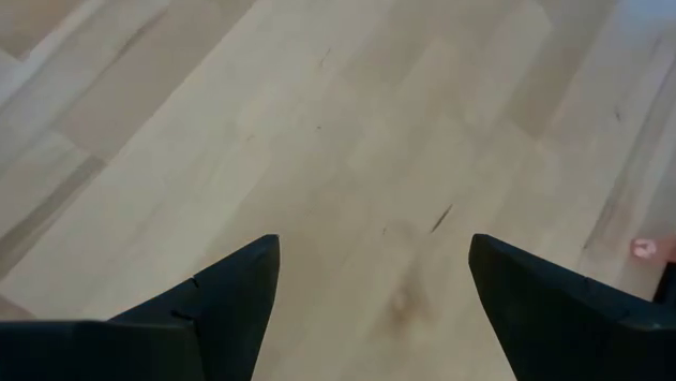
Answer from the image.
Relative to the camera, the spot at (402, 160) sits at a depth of 304 millimetres.
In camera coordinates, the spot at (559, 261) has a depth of 323 millimetres.
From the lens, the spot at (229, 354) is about 73 millimetres away.
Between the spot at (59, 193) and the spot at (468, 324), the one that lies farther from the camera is the spot at (468, 324).
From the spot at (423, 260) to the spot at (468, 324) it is 69 millimetres.
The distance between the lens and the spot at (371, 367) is 275 millimetres.
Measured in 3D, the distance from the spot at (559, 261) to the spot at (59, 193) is 421 millimetres.
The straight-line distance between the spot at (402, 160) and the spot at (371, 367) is 173 millimetres.
